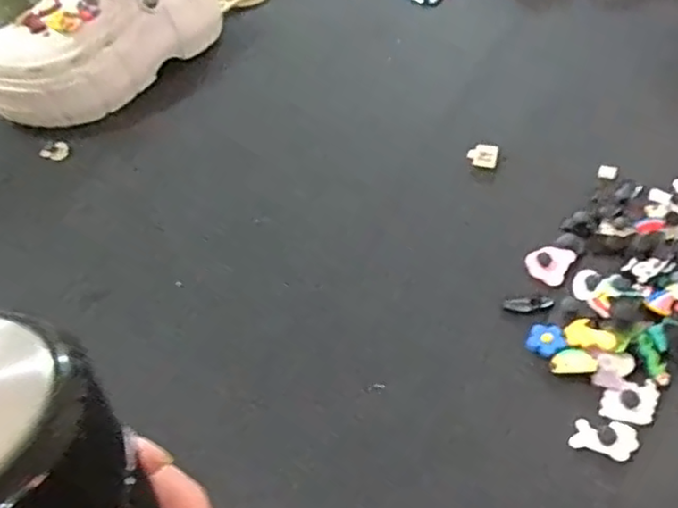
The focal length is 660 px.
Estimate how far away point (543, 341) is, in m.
0.414
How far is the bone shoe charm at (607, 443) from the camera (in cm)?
37.0
